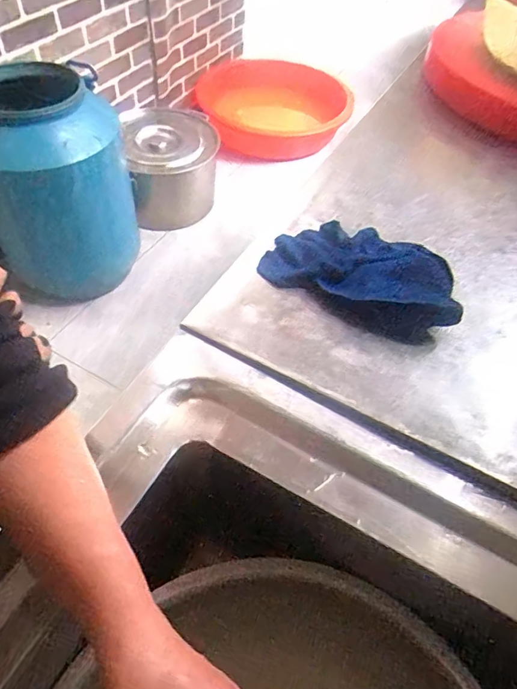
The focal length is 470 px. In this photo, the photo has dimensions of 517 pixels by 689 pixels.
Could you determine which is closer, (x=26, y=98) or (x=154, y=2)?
(x=26, y=98)

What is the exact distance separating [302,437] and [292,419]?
0.058 ft

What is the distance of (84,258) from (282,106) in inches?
45.63

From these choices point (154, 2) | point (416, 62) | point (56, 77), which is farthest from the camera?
point (154, 2)

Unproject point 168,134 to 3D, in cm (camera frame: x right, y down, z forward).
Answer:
(-30.7, -71.2, 159.4)

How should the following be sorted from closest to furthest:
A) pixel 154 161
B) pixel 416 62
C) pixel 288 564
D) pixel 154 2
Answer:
pixel 288 564 < pixel 416 62 < pixel 154 161 < pixel 154 2

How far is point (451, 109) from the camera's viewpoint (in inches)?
30.09

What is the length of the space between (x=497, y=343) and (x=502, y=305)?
0.168 ft

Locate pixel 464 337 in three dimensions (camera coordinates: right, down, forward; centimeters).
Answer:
(18.9, -0.6, 43.2)

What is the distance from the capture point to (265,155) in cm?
178.1

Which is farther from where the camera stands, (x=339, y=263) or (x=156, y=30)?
(x=156, y=30)

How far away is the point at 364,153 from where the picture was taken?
1119 mm

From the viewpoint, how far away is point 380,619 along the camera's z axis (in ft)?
1.37

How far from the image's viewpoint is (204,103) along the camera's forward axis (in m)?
1.96

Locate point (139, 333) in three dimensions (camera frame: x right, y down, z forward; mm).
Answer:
(-363, -34, 1432)

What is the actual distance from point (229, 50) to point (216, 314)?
6.530 ft

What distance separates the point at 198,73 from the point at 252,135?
442 millimetres

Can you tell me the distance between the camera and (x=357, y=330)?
1.418ft

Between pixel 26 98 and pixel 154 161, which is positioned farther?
pixel 154 161

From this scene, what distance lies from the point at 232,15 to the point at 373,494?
2240 mm

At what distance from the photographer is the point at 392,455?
0.37 metres

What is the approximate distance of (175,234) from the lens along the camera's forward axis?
1555 millimetres

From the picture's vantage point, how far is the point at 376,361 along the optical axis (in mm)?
412
